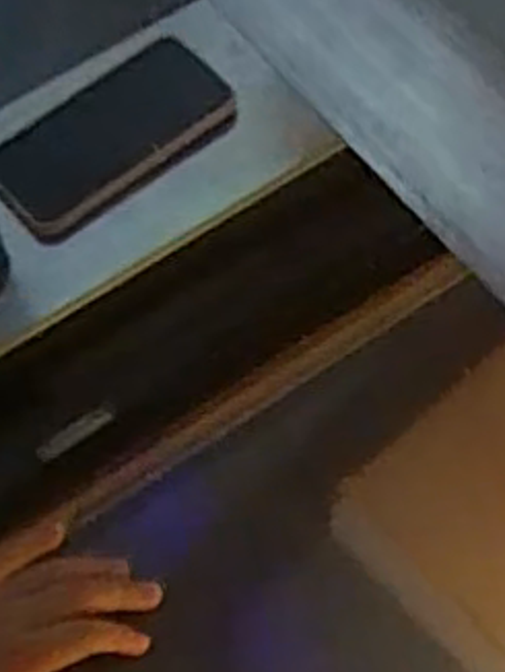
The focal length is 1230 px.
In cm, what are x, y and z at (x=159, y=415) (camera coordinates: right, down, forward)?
(-5.7, 4.9, 75.0)

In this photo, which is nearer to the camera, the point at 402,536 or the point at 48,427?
the point at 48,427

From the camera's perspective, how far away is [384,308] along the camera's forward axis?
771 mm

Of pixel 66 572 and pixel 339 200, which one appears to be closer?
pixel 66 572

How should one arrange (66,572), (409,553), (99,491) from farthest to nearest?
(409,553)
(99,491)
(66,572)

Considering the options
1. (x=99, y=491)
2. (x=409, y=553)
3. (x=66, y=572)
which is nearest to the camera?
(x=66, y=572)

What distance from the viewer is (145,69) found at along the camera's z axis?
79.8 centimetres

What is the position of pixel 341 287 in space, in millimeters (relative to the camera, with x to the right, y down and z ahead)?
(54, -29, 764)

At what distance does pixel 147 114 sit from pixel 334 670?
18.19 inches

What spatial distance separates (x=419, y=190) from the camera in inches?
7.67

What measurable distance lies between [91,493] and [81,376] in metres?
0.071

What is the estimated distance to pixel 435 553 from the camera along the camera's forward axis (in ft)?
3.043

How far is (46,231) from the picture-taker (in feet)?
2.450

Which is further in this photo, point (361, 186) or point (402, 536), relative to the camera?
point (402, 536)

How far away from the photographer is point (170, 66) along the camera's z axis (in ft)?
2.626

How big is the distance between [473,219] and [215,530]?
0.818m

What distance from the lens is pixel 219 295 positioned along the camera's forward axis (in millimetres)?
764

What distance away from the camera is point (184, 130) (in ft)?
2.546

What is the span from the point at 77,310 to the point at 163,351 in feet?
0.192

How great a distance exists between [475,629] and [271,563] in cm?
17.0

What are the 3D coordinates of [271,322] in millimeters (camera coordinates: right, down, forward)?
(11, -8, 763)

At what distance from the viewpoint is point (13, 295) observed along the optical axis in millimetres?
737

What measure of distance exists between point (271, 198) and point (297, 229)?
0.026m
